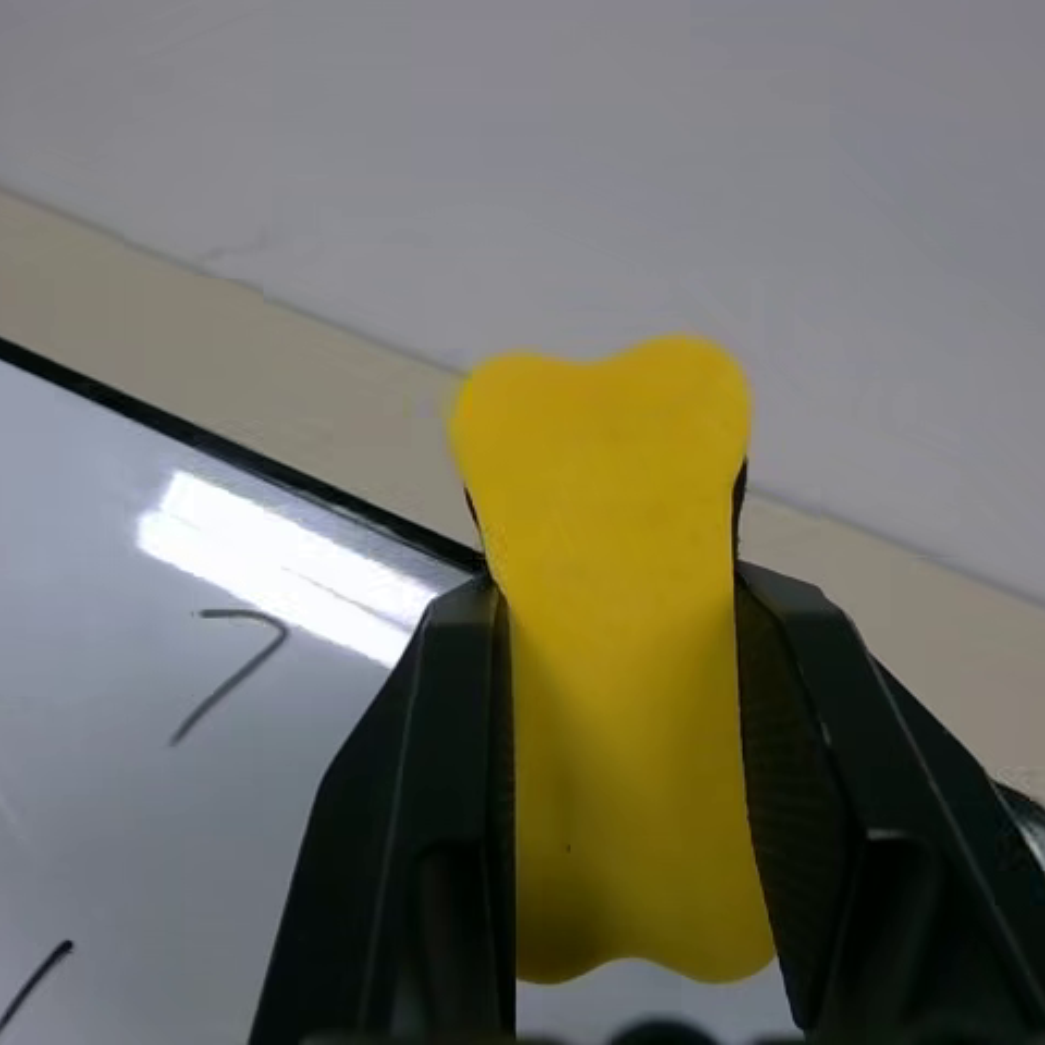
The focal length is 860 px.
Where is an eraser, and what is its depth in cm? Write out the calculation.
Position in the image: (621, 673)
Endpoints: (597, 359), (623, 959)
Size in pixels = sqrt((623 - 597)**2 + (959 - 359)**2) = 601 px
Physical size ~ 6.6 cm
Distance = focal length * physical size / size in pixels = 860 * 6.6 / 601 = 9.4 cm
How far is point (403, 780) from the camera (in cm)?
6.5
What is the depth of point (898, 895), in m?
0.062
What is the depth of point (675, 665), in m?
0.091
